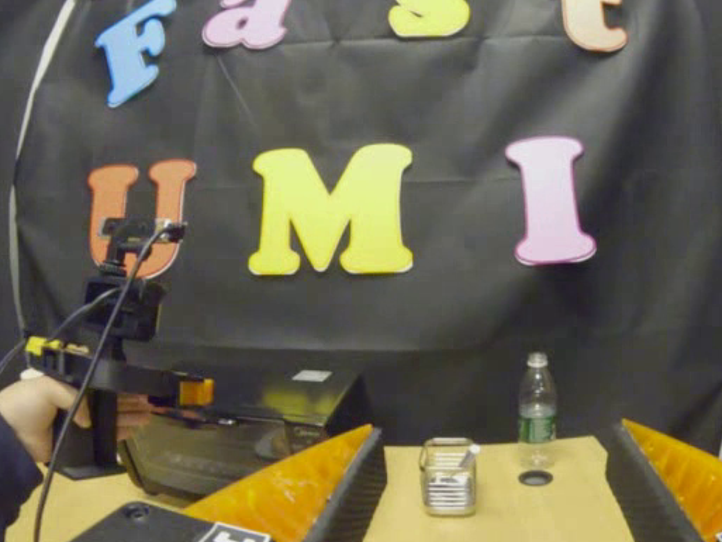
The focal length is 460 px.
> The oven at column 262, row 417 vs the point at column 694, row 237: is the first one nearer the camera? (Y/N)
Y
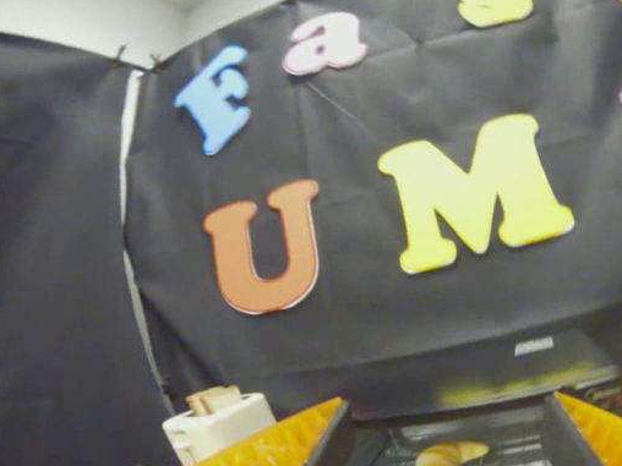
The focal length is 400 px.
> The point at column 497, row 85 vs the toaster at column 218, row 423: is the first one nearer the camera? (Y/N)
N
